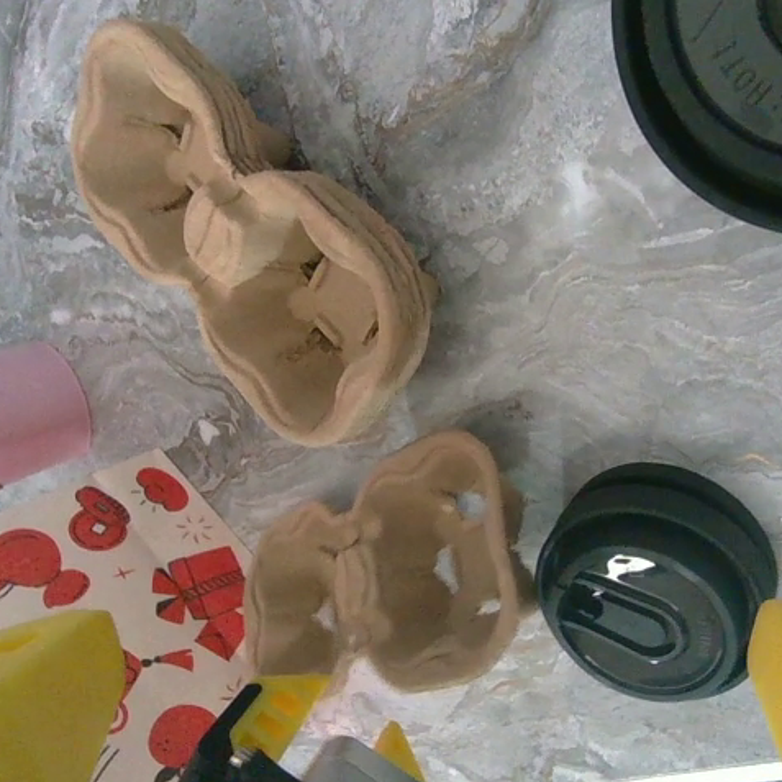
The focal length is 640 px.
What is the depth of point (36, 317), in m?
0.53
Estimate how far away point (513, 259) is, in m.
0.27
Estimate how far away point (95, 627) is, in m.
0.09
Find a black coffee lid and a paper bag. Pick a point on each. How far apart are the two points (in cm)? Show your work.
Black coffee lid: pixel (658, 574), depth ≈ 22.9 cm
Paper bag: pixel (68, 574), depth ≈ 37.3 cm
Difference in the image plane ≈ 29.7 cm
Depth difference = 37.3 - 22.9 = 14.4 cm
Distance = √(difference in the image plane² + depth difference²) = √(29.7² + 14.4²) = 33.0 cm
